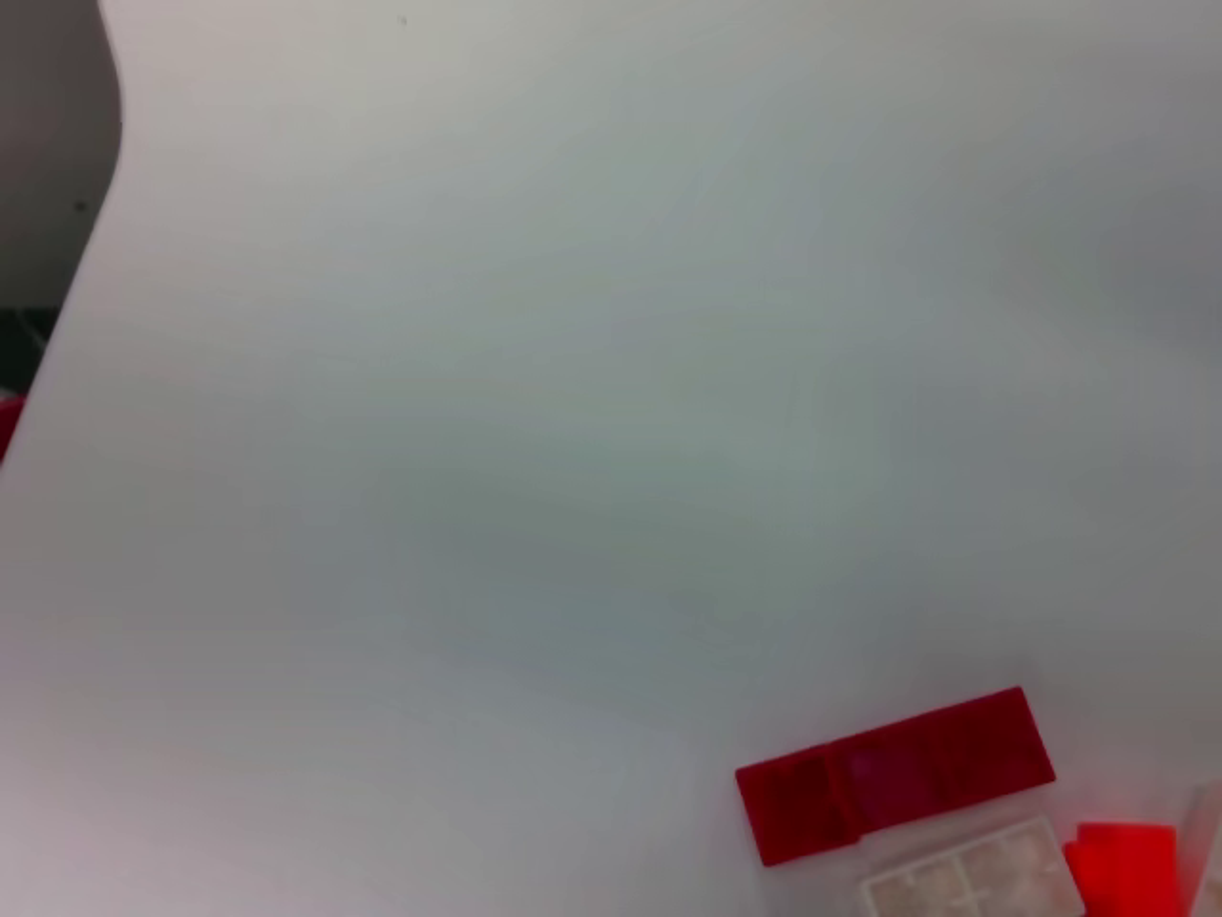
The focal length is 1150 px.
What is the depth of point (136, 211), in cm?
22.2
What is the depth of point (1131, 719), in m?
0.20
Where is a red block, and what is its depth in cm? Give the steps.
Location: (894, 772)
Edge pixels: (749, 820), (1040, 733)
Span in the image = sqrt((1040 - 749)**2 + (820 - 733)**2) = 304 px
Physical span ~ 5.0 cm
Depth = focal length * physical span / span in the image = 1150 * 5.0 / 304 = 18.9 cm
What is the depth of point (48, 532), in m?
0.20
